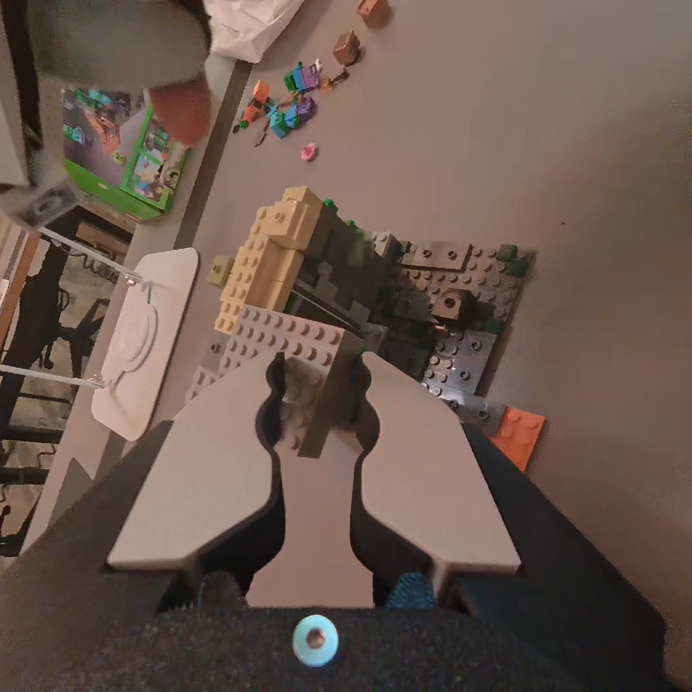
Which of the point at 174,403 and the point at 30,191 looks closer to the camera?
the point at 30,191

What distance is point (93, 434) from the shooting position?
451mm

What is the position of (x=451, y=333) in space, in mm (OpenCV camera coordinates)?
(57, -5, 210)

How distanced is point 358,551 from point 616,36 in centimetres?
28.0

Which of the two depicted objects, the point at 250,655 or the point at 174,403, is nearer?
the point at 250,655

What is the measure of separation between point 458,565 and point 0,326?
1696mm

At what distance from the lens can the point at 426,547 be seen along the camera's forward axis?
0.062 meters

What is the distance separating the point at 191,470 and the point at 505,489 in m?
0.065

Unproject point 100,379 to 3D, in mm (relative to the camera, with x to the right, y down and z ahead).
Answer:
(-301, 44, 435)

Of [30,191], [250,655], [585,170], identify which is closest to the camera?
[250,655]

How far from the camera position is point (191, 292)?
404 mm

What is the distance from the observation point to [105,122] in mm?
446

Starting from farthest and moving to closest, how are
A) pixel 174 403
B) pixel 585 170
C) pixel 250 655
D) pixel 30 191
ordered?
pixel 174 403, pixel 585 170, pixel 30 191, pixel 250 655

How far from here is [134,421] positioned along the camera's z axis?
38.9 centimetres

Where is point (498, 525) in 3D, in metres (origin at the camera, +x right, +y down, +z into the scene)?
(0.028, 0.034, 0.068)

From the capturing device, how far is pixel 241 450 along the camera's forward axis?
0.080 metres

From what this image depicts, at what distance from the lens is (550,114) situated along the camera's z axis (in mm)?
224

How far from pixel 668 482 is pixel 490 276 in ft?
0.389

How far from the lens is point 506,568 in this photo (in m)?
0.060

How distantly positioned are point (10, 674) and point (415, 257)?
235 millimetres

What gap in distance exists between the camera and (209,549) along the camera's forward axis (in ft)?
0.193

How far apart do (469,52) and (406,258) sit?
149 mm
